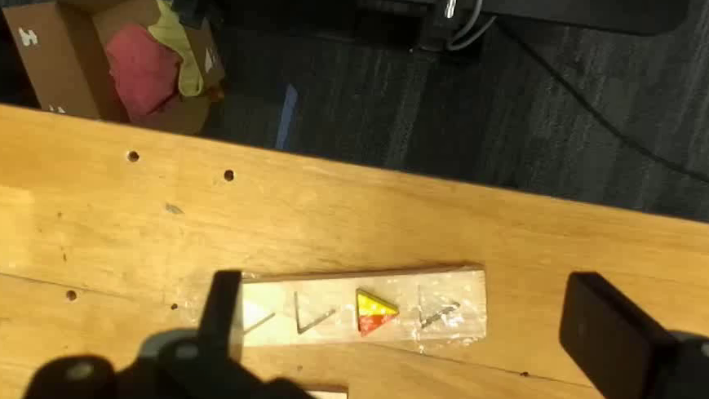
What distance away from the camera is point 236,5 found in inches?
49.75

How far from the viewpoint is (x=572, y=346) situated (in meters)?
0.162

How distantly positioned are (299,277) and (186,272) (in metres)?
0.095

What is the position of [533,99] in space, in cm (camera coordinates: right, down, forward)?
(38.7, -22.0, 136.5)

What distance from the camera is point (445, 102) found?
4.477 ft

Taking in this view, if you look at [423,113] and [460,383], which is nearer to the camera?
[460,383]

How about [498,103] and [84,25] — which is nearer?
[84,25]

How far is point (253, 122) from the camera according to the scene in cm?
137.4

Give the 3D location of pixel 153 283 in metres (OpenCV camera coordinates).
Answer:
(-0.167, 0.070, 0.483)

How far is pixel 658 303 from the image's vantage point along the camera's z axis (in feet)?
1.574

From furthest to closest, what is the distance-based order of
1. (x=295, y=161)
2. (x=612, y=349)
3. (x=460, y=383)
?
(x=460, y=383) → (x=295, y=161) → (x=612, y=349)

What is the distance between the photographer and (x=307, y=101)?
136.4 centimetres

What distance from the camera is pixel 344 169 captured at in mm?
465

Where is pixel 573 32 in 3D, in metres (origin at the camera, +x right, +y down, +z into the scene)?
(0.463, -0.358, 1.345)

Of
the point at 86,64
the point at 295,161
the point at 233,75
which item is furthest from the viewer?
the point at 233,75

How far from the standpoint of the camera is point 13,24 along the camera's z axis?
1083 mm

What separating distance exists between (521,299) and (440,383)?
0.309ft

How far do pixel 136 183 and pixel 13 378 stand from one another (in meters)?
0.213

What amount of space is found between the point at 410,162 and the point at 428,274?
933mm

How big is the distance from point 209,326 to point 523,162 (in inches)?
52.26

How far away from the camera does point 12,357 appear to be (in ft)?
1.621

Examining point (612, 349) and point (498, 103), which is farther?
point (498, 103)

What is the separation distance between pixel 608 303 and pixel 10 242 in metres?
0.481
